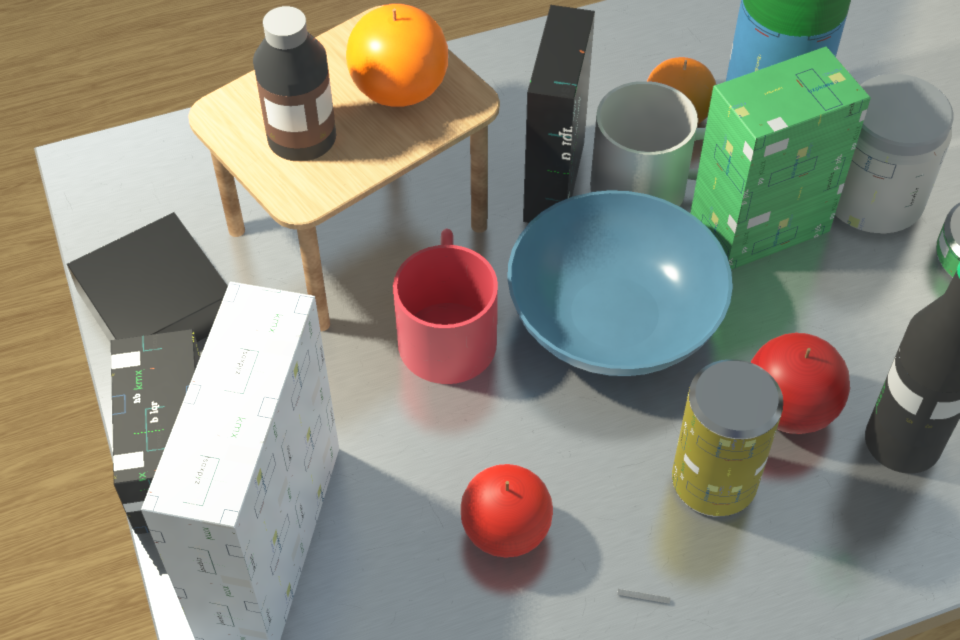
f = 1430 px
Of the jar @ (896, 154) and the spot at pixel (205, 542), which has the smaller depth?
The spot at pixel (205, 542)

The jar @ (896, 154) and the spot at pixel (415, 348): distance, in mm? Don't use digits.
Four hundred twenty millimetres

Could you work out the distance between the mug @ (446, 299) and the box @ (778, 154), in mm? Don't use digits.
Two hundred ninety-three millimetres

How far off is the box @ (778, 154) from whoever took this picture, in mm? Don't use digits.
One thousand one hundred fourteen millimetres

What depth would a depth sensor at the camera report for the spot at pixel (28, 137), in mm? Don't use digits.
Two thousand three hundred thirteen millimetres

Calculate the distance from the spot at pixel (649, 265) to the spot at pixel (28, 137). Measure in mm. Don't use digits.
One thousand four hundred twenty-seven millimetres

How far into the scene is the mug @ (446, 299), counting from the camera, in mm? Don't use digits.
One thousand one hundred ninety-two millimetres

